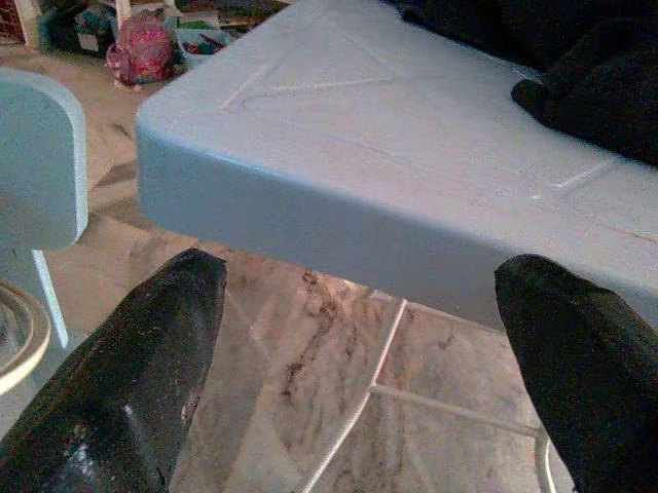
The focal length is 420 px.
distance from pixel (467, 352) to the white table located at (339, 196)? about 99.9 centimetres
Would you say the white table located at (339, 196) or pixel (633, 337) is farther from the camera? the white table located at (339, 196)
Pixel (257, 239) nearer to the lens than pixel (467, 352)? yes
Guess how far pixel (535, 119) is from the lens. about 24.3 centimetres
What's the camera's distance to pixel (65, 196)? about 43.1 centimetres
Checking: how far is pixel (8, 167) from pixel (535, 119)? about 46.8 centimetres
